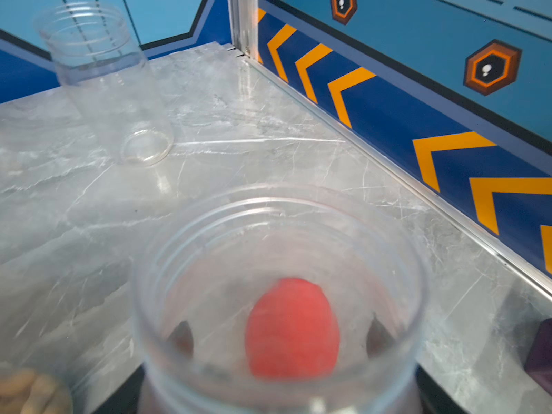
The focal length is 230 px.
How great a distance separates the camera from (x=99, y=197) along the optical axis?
24.7 cm

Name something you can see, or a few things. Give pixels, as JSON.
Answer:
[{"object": "loose lid", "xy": [291, 326]}, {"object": "empty jar", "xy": [207, 279]}]

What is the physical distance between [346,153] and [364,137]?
111 mm

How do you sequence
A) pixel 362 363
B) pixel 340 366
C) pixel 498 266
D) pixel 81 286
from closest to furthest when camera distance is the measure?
pixel 362 363
pixel 340 366
pixel 81 286
pixel 498 266

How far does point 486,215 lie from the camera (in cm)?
29.9

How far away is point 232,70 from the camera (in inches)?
15.52

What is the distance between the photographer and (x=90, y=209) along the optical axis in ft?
0.787

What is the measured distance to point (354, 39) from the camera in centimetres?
32.1

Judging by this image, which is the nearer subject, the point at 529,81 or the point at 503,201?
the point at 529,81

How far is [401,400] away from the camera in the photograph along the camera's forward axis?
0.062 metres

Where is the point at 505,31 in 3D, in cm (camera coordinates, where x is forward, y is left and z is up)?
(20.9, -21.5, 15.2)

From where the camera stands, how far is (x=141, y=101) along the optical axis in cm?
22.8

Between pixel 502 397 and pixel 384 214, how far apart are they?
0.158 metres

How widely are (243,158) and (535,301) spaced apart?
1.063 feet

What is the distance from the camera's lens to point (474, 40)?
8.95 inches

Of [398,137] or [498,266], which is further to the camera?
[398,137]

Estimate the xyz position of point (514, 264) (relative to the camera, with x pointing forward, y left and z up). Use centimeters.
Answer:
(23.5, -24.6, -5.5)

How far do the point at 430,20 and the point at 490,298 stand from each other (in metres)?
0.274
